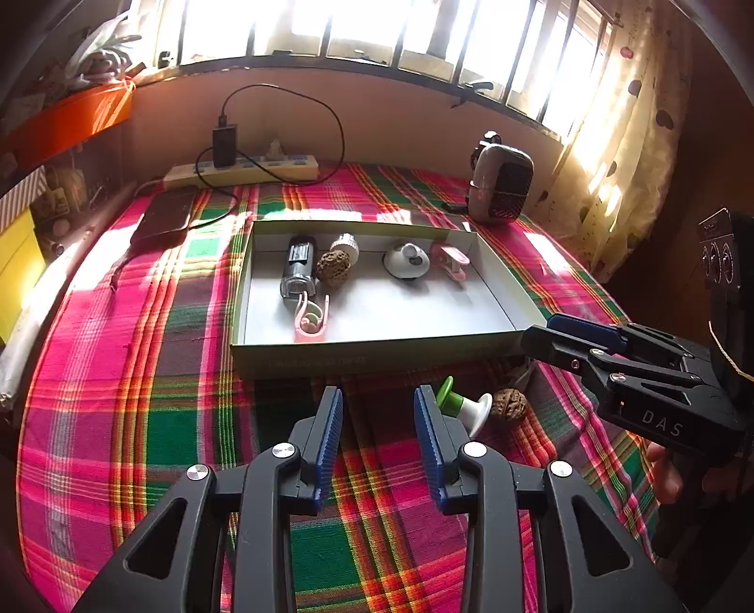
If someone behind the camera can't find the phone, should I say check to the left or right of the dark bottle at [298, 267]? left
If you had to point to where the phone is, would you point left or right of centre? left
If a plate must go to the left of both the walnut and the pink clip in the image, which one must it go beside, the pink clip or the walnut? the walnut
